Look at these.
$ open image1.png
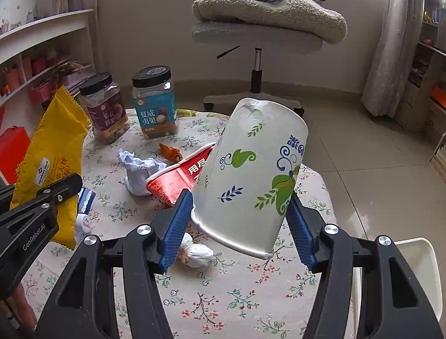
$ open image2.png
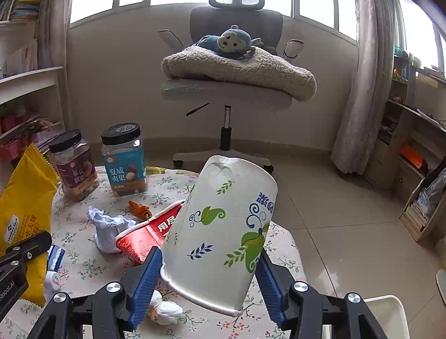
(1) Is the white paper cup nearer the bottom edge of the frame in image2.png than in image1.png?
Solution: yes
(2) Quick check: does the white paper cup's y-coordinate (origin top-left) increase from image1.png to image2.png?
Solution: yes
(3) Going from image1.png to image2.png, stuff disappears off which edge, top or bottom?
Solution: bottom
